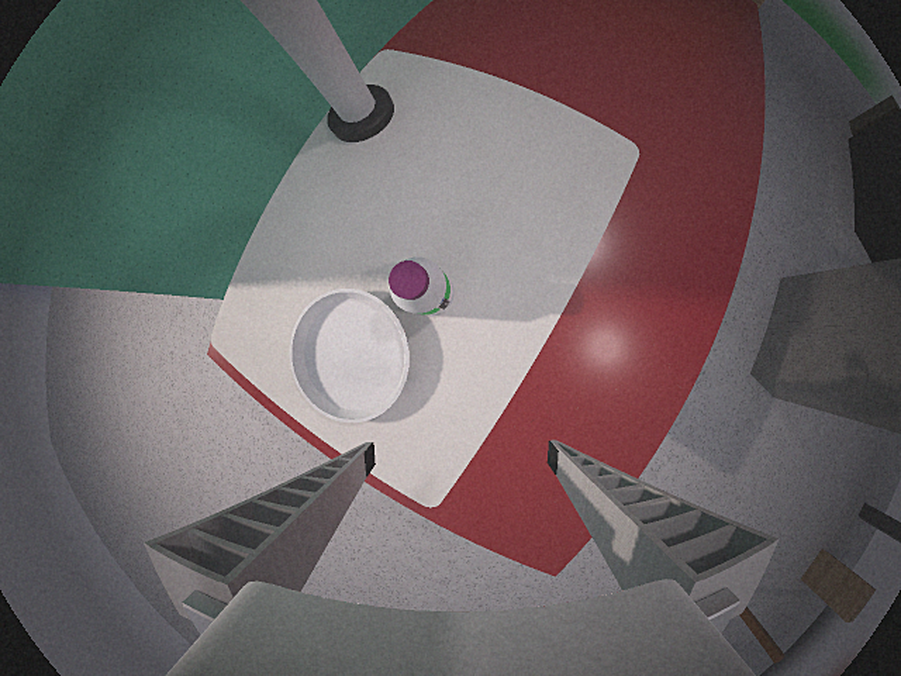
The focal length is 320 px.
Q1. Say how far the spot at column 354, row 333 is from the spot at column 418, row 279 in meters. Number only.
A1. 0.143

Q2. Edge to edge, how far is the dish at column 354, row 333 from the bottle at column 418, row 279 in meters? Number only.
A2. 0.016

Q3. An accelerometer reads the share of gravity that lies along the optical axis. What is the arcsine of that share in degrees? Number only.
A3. 82

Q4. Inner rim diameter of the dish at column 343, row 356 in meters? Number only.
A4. 0.140

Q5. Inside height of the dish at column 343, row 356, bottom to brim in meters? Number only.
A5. 0.018

